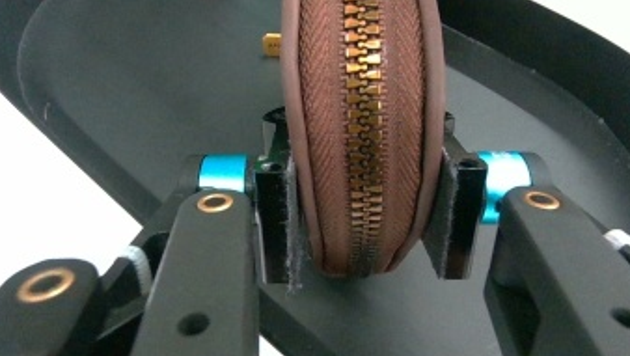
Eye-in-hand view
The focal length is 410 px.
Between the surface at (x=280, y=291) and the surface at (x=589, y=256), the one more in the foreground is the surface at (x=589, y=256).
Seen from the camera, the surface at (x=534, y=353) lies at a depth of 65mm.
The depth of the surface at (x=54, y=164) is 157mm.
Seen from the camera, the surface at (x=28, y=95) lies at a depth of 172mm.
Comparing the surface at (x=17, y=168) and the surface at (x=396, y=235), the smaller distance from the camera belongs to the surface at (x=396, y=235).
